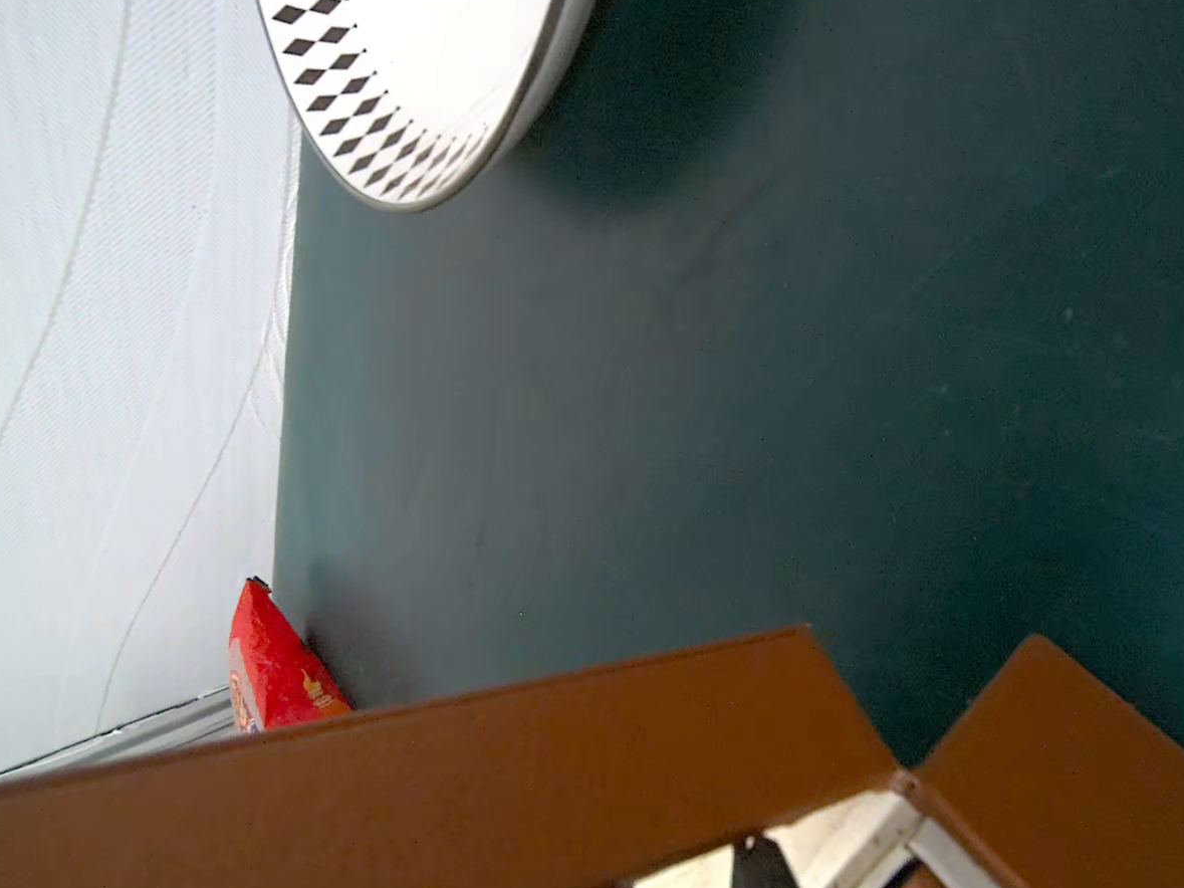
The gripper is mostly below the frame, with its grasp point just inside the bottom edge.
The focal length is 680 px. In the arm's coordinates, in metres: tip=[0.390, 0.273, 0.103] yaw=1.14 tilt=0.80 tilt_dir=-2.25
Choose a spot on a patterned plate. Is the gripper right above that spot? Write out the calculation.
Patterned plate: pixel (422, 8)
Where the gripper would land: (955, 642)
Error right in the picture ≈ -0.210 m
Error up in the picture ≈ 0.162 m
Picture right, in the arm's axes = (cos(yaw), sin(yaw)) = (cos(1.14), sin(1.14)) = (0.418, 0.909)
Picture up, in the arm's axes = (-sin(yaw), cos(yaw)) = (-0.909, 0.418)
Move = error right * picture right + error up * picture up = -0.210 * (0.418, 0.909) + 0.162 * (-0.909, 0.418) = (-0.235, -0.123) m
Target = tip + move = (0.390, 0.273) + (-0.235, -0.123) = (0.155, 0.150) m
Length of the move = sqrt((-0.235)^2 + (-0.123)^2) = 0.265 m
Lined up (within 0.02 m)? 0.265 >= 0.02, so no
